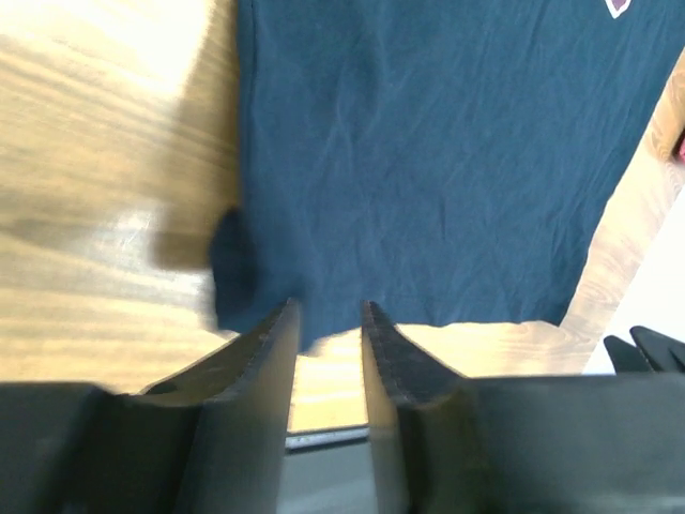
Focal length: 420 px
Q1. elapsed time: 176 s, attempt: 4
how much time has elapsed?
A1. 176 seconds

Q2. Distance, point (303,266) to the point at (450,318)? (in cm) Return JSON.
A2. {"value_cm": 18.7}

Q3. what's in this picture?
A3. a dark blue piece of fabric lies on a light wooden surface, with the dark fingers of a gripper in front of it at the bottom.

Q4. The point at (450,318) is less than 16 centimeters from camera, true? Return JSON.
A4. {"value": false}

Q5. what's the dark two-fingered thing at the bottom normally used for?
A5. it's a gripper, used for grabbing and holding things.

